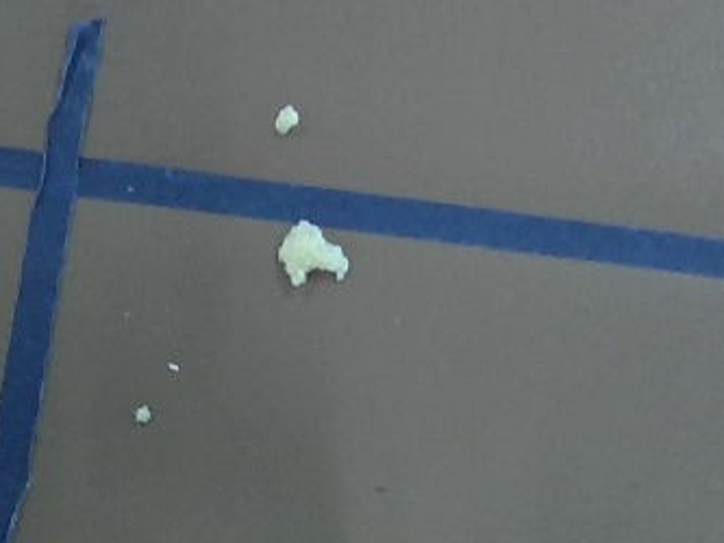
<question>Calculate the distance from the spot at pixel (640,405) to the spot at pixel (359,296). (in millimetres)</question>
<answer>Roughly 71 mm.</answer>
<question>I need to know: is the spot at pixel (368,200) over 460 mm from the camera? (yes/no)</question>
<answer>No.</answer>
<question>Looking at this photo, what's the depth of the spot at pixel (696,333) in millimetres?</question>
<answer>Roughly 246 mm.</answer>
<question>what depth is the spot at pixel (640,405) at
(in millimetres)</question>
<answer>Roughly 241 mm.</answer>
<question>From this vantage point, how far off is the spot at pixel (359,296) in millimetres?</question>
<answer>Roughly 239 mm.</answer>
